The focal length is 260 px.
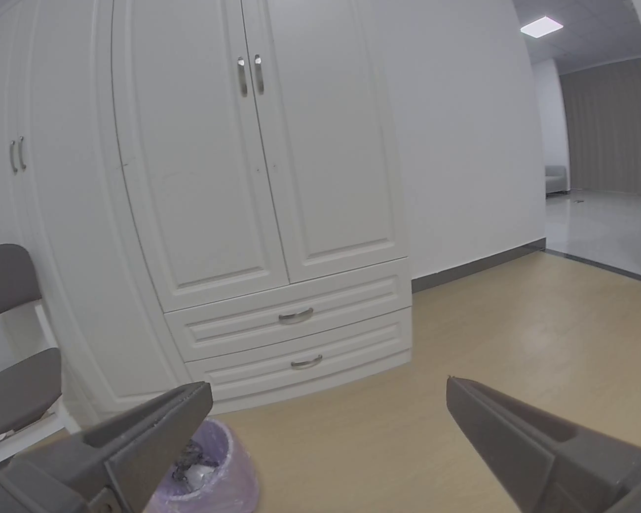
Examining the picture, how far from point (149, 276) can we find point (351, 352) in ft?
2.285

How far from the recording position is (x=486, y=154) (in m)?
1.400

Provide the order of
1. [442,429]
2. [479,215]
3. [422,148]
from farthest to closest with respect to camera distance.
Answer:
[479,215], [422,148], [442,429]

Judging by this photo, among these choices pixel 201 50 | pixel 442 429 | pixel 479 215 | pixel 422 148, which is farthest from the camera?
pixel 479 215

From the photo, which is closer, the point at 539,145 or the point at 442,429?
the point at 442,429

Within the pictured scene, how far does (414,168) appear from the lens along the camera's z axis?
4.319 feet

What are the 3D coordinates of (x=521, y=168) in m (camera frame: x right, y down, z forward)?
(1.448, -0.639, 1.497)

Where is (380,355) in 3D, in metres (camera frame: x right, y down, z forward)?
(0.221, 0.362, 0.892)

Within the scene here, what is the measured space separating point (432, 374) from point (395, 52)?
5.137ft

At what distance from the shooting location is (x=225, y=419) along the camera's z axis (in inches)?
31.21

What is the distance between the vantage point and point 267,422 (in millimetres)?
775

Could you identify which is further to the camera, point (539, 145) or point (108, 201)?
point (539, 145)

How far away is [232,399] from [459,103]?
1.883 meters

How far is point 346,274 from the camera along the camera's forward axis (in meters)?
0.787

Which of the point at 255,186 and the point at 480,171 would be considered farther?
the point at 480,171

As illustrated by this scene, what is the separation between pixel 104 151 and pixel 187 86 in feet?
0.967

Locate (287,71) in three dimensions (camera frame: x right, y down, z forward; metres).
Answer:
(-0.091, -0.508, 0.612)

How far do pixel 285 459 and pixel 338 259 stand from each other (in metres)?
0.624

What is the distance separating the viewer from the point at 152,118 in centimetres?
56.5

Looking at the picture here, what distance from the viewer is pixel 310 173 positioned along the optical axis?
69.7 cm

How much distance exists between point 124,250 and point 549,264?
7.717ft

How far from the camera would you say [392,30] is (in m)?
1.093

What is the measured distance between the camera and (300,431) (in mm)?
724
